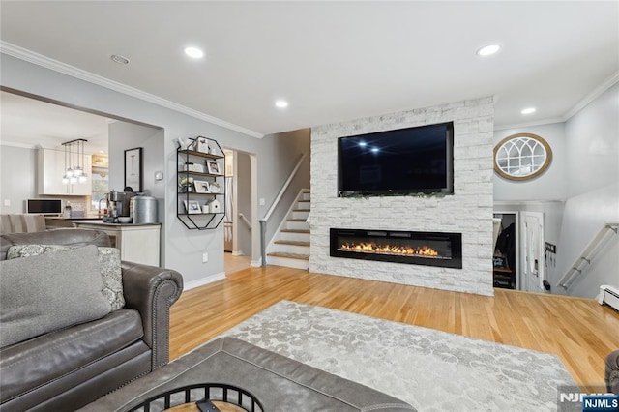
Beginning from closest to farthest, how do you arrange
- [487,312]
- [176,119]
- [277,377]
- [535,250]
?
[277,377]
[487,312]
[176,119]
[535,250]

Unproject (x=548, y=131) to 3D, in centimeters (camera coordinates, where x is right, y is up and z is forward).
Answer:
(401, 125, 445)

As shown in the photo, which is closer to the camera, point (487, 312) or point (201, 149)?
point (487, 312)

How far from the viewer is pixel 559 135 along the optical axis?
4.37 meters

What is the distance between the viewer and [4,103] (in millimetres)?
3676

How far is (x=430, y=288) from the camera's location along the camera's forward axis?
12.0ft

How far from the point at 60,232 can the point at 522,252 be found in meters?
6.87

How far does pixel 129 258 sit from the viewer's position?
307 centimetres

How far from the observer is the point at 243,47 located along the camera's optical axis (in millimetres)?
2256

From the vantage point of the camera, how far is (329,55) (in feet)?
7.82

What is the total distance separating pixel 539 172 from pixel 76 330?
20.0 ft

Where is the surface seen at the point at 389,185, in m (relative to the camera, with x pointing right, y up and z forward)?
(1.20, 0.31, 4.01)

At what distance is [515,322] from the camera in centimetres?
256

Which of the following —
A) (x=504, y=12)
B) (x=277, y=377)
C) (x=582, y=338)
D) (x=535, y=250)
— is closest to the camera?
(x=277, y=377)

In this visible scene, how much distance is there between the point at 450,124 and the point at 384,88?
3.87 feet

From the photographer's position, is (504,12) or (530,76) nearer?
(504,12)

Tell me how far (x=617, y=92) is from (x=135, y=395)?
477cm

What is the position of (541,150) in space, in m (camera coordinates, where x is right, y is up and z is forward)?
(3.94, 0.95, 4.52)

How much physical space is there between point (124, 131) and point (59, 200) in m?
3.61

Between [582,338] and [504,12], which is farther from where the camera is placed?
[582,338]

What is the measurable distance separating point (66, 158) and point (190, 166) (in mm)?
4792

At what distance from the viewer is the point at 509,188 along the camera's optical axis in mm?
4785

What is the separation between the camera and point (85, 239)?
1904 mm
